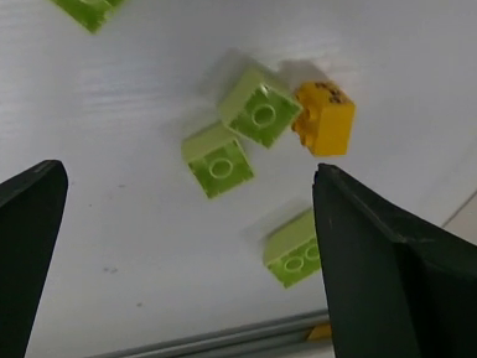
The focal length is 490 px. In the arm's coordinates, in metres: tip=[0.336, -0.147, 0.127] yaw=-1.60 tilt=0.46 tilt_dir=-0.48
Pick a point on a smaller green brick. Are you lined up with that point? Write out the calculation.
Smaller green brick: at (213, 152)
Where the gripper would land: (142, 52)
Error right in the image ~ 0.034 m
Error up in the image ~ -0.055 m
Image right, in the arm's axes = (cos(yaw), sin(yaw)) = (cos(-1.60), sin(-1.60)) = (-0.029, -1.000)
Image up, in the arm's axes = (-sin(yaw), cos(yaw)) = (1.000, -0.029)
Move = error right * image right + error up * image up = 0.034 * (-0.029, -1.000) + (-0.055) * (1.000, -0.029) = (-0.056, -0.032) m
Goal = tip + move = (0.336, -0.147) + (-0.056, -0.032) = (0.280, -0.179) m
Distance to move = sqrt((-0.056)**2 + (-0.032)**2) = 0.064 m
Lined up (within 0.02 m)? 0.064 >= 0.02, so no
